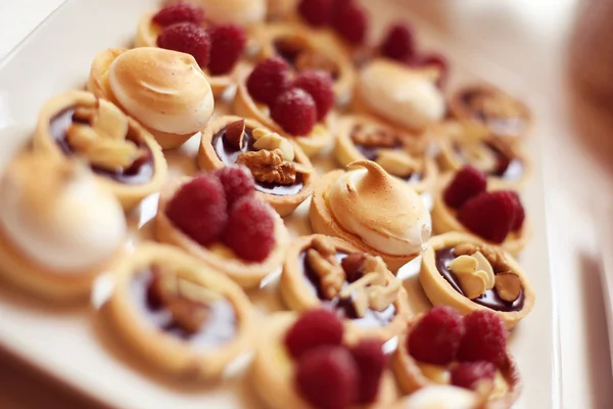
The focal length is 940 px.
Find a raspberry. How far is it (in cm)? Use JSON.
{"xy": [199, 210], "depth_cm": 29.1}
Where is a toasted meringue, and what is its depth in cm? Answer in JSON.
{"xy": [162, 89], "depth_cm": 31.8}
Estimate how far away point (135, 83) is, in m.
0.316
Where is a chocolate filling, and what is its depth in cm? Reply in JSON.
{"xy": [166, 322], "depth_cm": 27.2}
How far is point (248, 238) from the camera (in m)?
0.298
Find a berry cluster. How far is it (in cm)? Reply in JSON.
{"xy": [225, 213], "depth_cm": 30.0}
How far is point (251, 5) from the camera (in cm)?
40.5
